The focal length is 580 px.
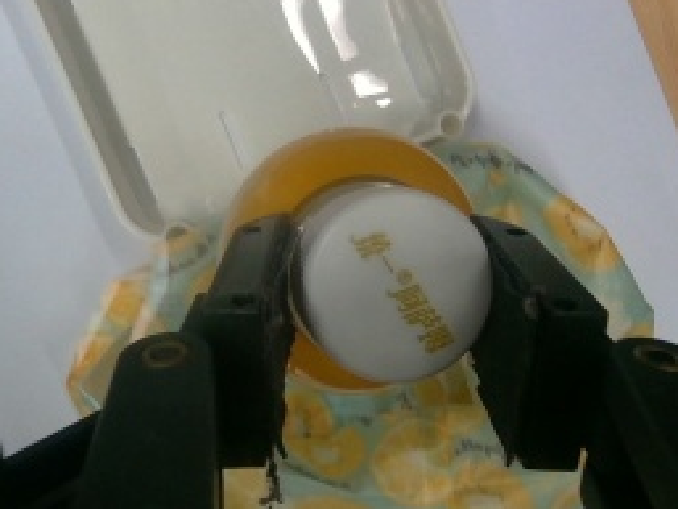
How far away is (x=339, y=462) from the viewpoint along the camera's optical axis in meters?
0.293

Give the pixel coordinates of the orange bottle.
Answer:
[352,185]

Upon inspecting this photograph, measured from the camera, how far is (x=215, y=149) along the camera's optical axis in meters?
0.328

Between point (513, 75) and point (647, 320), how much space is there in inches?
6.69

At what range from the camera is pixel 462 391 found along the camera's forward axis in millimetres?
323

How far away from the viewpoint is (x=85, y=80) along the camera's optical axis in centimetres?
31.0

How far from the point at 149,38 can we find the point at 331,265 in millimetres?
277

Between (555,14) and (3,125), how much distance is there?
341 mm

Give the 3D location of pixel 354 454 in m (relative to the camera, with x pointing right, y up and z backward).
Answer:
(0.008, -0.102, -0.296)

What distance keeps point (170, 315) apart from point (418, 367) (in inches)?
7.46

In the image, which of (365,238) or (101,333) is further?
(101,333)

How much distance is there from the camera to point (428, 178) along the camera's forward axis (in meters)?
0.140

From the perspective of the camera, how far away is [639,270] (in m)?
0.393

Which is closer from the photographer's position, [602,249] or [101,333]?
[602,249]

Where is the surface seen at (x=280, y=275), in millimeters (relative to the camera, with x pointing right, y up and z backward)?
(-9, -3, -92)

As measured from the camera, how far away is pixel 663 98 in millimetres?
391

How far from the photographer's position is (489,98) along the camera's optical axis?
364 mm

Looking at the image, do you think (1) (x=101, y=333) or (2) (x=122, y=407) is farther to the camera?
(1) (x=101, y=333)
